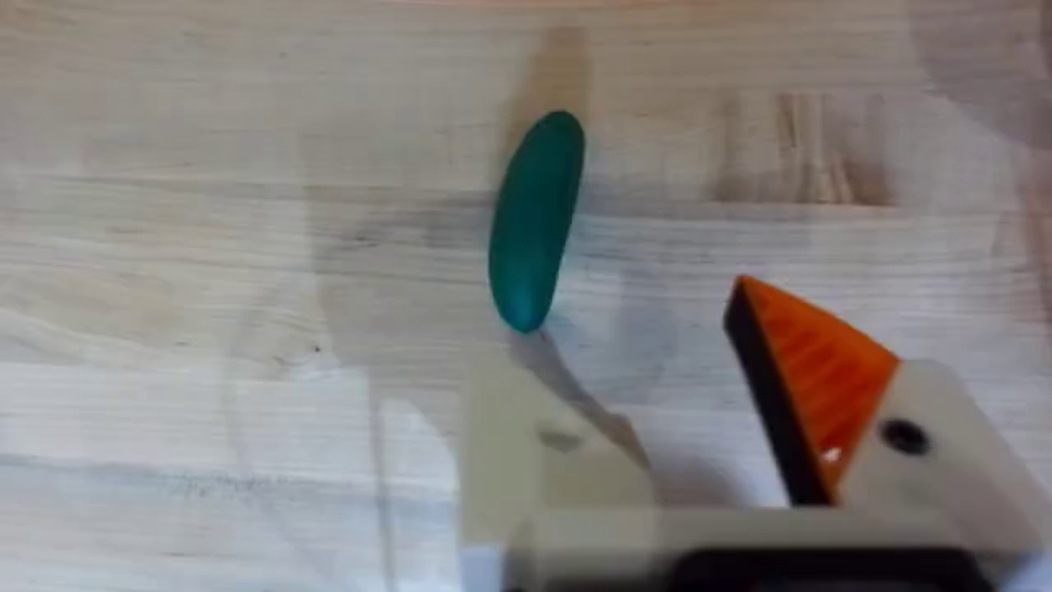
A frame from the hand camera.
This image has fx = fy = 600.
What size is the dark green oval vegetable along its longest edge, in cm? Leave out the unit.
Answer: 8.9
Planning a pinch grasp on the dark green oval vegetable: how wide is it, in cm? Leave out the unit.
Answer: 3.0
